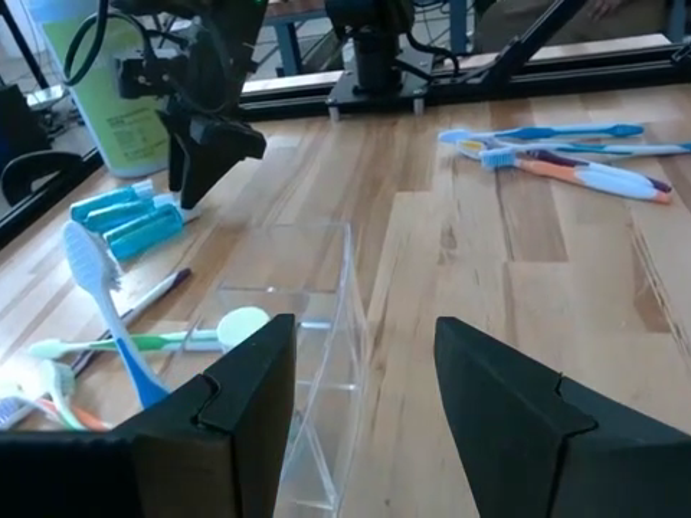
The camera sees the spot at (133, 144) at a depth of 55.4 centimetres.
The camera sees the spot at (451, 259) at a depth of 35.5 centimetres.
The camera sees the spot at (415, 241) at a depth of 38.2 centimetres.
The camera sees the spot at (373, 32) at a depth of 55.3 centimetres.
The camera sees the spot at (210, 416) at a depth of 6.2 centimetres.
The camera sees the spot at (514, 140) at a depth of 47.0 centimetres.
